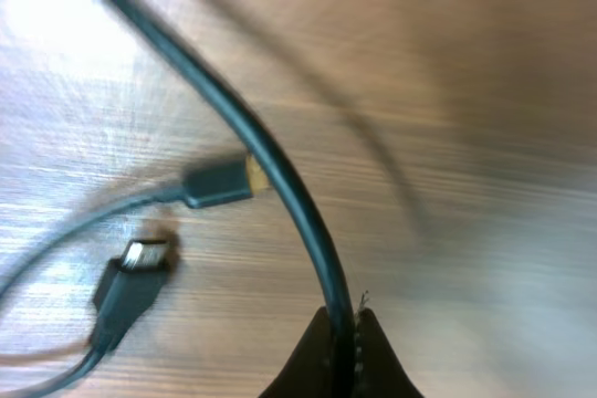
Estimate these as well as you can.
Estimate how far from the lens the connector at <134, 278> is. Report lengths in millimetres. 150 millimetres.
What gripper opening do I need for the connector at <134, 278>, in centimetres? 2.3 centimetres.
